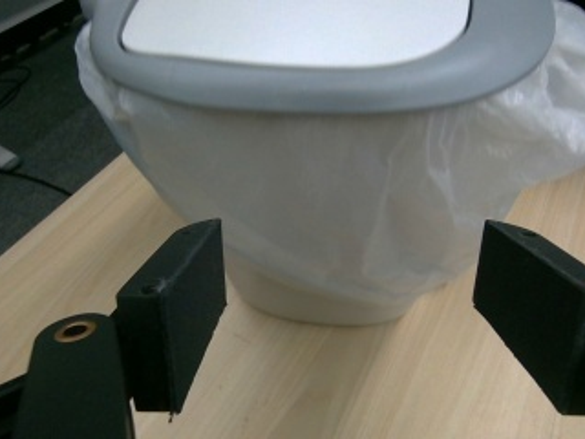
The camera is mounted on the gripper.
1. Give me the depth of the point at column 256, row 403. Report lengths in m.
0.313 meters.
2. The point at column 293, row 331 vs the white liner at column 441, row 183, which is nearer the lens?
The white liner at column 441, row 183.
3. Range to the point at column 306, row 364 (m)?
0.327 meters.
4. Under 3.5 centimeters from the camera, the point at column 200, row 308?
Nope.
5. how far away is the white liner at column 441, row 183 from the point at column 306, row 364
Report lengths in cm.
21.9 centimeters.
